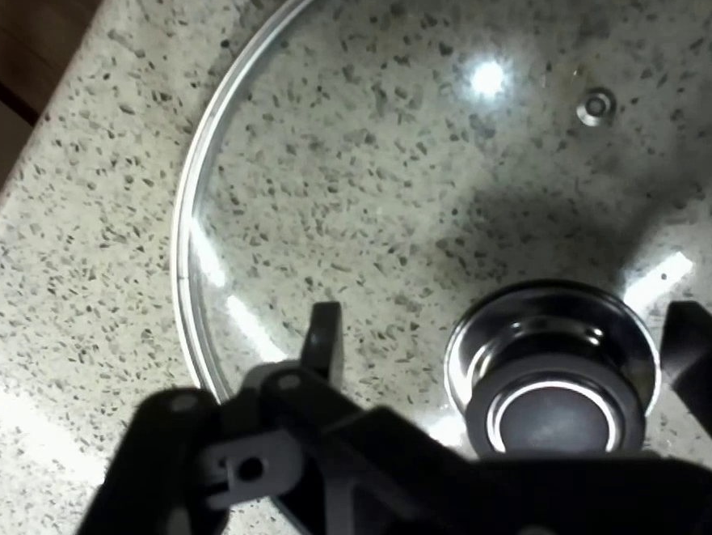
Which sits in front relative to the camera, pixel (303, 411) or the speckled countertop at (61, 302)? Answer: Pixel (303, 411)
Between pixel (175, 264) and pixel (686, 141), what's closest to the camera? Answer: Pixel (686, 141)
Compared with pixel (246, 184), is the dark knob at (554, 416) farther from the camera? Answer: No
